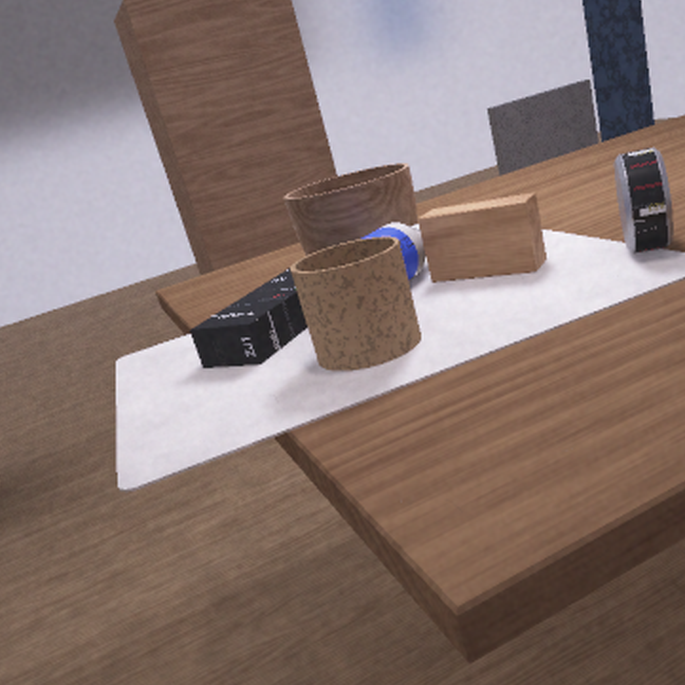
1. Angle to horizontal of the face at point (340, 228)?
84 degrees
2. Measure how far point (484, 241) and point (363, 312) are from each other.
0.192 m
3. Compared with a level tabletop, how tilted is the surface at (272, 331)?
90 degrees
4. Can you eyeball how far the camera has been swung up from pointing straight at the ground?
72 degrees
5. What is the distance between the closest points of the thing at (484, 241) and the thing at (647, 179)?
0.070 m
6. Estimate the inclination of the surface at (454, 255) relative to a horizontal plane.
90 degrees
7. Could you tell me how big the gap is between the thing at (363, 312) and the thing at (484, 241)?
0.082 m
